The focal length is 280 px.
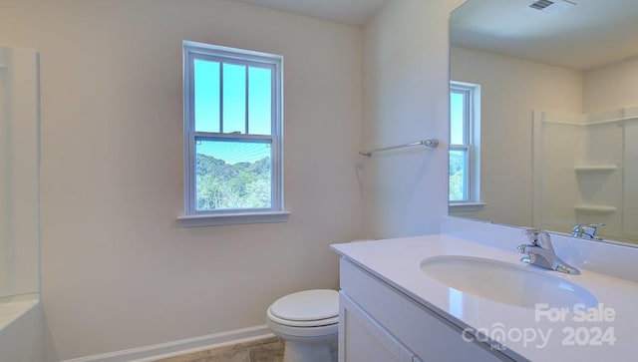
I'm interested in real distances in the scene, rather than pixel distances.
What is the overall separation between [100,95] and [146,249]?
36.3 inches

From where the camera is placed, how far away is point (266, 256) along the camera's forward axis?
192 centimetres

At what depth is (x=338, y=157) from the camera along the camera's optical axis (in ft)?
6.91

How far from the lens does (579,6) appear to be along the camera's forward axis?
3.00 feet

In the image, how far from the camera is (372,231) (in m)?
2.04

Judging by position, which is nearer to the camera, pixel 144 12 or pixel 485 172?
pixel 485 172

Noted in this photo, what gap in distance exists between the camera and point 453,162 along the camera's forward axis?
134 cm

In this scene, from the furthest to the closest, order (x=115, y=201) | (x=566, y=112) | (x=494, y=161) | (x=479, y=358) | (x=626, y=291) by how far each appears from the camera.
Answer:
(x=115, y=201)
(x=494, y=161)
(x=566, y=112)
(x=626, y=291)
(x=479, y=358)

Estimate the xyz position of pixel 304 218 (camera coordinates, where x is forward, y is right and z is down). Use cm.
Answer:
(201, -10, 27)

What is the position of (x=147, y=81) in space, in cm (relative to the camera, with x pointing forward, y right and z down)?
(165, -102, -59)

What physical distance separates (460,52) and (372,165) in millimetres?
913

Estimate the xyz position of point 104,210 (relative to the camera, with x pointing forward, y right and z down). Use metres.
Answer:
(1.59, -1.22, 0.17)

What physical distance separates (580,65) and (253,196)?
1743 mm

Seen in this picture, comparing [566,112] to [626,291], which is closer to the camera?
[626,291]

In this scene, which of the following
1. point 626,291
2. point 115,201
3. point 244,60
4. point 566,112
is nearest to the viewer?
point 626,291

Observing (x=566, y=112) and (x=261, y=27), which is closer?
(x=566, y=112)

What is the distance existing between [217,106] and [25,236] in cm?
122

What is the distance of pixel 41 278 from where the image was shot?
1493 millimetres

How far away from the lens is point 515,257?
0.98 metres

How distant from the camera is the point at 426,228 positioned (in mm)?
1515

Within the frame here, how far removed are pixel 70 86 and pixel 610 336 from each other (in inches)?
90.2

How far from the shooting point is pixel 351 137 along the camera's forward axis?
215 cm

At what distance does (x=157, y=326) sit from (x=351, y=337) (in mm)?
1303
